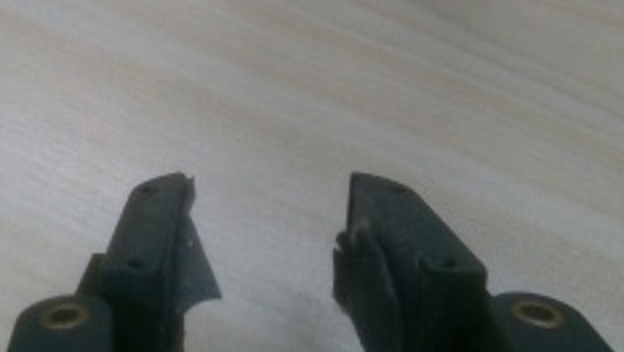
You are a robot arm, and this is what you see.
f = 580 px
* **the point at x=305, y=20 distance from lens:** 0.176 m
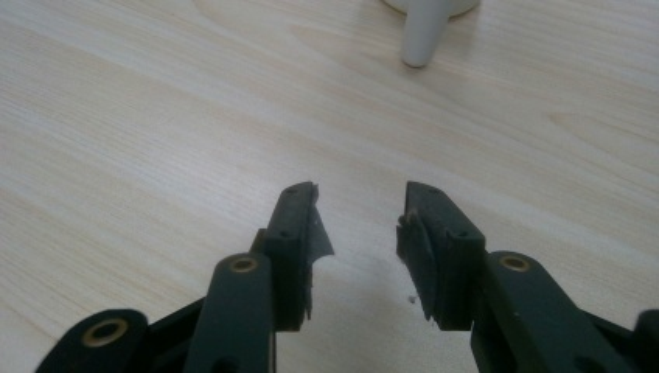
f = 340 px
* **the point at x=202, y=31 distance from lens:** 0.198 m
